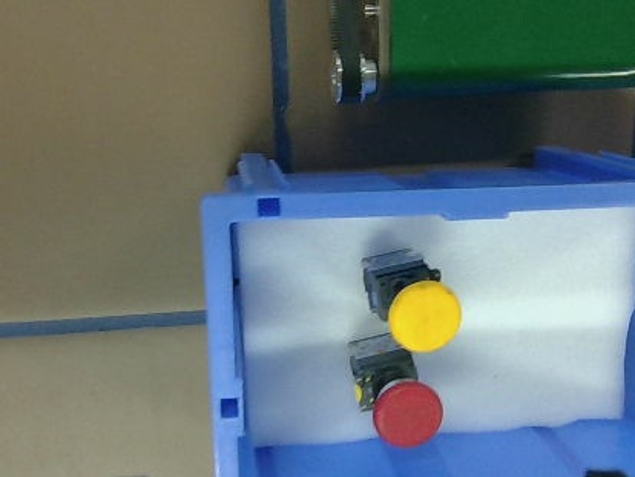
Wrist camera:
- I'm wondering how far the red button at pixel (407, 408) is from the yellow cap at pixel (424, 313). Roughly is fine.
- 6 centimetres
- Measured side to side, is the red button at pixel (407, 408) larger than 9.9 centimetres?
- No
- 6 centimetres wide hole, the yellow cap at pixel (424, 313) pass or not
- Yes
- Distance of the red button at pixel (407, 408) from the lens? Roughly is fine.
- 41 centimetres
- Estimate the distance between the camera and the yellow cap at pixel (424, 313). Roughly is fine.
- 38 centimetres
